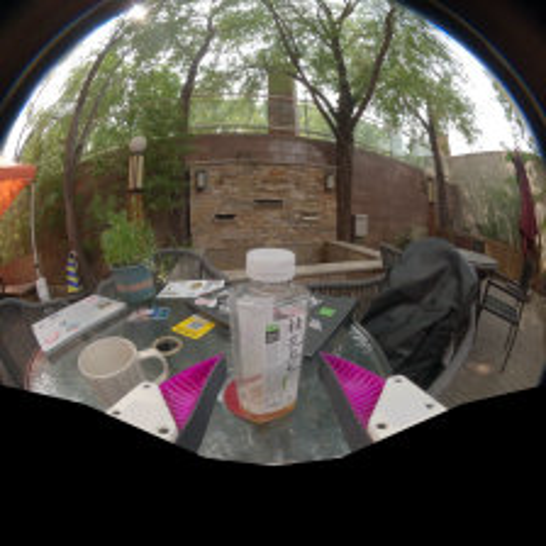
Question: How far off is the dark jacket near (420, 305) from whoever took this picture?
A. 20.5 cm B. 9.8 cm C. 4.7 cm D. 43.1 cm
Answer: D

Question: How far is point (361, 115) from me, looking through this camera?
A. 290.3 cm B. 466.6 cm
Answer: A

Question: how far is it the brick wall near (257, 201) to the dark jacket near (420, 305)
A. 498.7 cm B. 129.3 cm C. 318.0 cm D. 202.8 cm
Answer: C

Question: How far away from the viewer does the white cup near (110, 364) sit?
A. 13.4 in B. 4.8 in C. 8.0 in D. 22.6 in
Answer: C

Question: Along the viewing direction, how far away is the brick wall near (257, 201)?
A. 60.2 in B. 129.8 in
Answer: B

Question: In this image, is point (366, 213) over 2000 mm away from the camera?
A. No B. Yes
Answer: B

